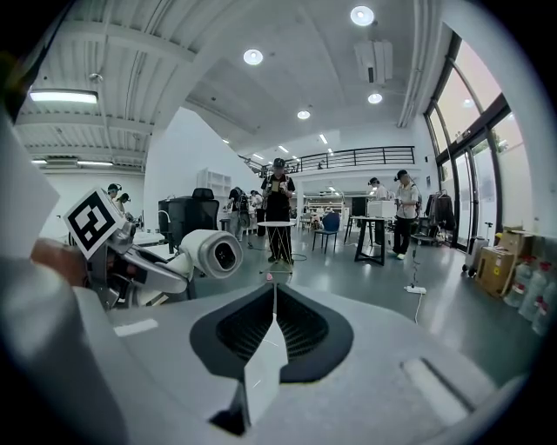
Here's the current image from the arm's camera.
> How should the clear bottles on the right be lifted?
Grip firmly and keep upright.
> point (326, 174) or point (319, 284) nearer to camera
point (319, 284)
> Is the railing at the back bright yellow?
No, the railing at the back is black.
> What's the depth of the spot near (211, 251) in this frame (cm)?
approximately 16 centimetres
> What's the depth to point (175, 231) (cm)?
approximately 171 centimetres
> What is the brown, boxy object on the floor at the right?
It is a cardboard box.
> Which has the lower depth value, point (359, 297) or point (303, 268)?
point (359, 297)
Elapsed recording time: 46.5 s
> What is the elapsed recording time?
46.5 s
